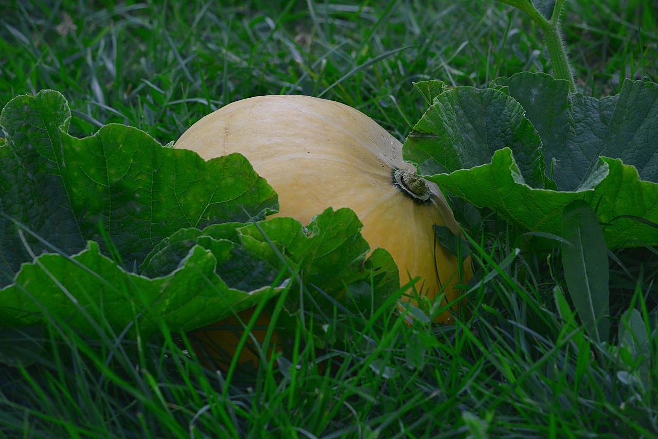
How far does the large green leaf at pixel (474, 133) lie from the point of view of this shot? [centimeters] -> 96.6 centimetres.
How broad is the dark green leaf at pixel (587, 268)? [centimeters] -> 3.6 centimetres.
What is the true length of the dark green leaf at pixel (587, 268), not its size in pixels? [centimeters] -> 12.0 centimetres.
